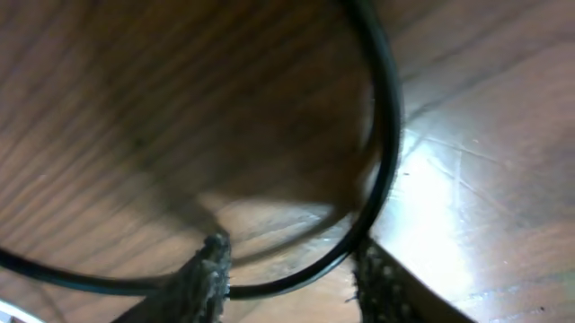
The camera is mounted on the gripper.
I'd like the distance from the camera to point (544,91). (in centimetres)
6.5 cm

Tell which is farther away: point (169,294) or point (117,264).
Point (117,264)

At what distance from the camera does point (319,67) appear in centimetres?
6.6 cm

